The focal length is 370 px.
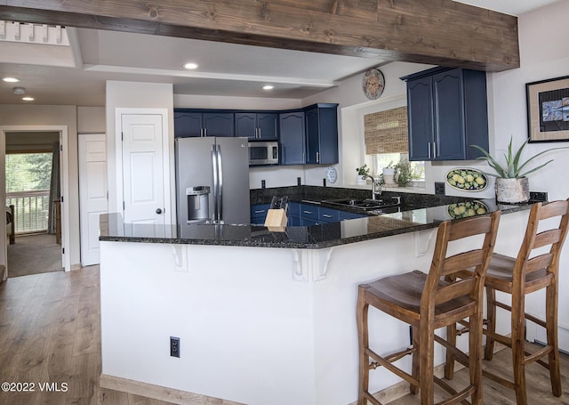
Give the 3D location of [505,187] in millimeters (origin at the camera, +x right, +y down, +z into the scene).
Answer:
(1607, -110, 2660)

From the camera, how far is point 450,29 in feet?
7.98

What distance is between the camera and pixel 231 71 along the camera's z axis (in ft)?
13.4

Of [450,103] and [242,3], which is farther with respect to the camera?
[450,103]

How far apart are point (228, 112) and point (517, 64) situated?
331cm

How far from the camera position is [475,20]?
2.55 m

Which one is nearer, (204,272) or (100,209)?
(204,272)

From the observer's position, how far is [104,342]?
223cm

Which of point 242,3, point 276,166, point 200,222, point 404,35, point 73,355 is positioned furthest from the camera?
point 276,166

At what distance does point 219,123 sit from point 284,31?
10.1 ft

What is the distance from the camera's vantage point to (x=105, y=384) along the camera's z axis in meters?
2.25

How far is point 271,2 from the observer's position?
1887mm

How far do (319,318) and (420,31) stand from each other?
1861 millimetres

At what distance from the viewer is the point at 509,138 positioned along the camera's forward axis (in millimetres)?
2836

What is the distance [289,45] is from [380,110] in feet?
8.39

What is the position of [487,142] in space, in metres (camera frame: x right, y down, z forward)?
(1.63, -0.48, 2.94)

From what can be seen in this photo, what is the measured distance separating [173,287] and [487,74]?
9.39 ft

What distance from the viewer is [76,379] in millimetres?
2385

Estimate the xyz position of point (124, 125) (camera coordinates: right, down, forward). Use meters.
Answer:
(-1.78, -0.85, 4.05)

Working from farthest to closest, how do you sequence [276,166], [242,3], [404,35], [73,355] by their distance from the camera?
[276,166] → [73,355] → [404,35] → [242,3]

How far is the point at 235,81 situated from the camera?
4312mm

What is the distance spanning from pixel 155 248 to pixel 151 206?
2276mm

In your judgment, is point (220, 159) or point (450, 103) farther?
point (220, 159)
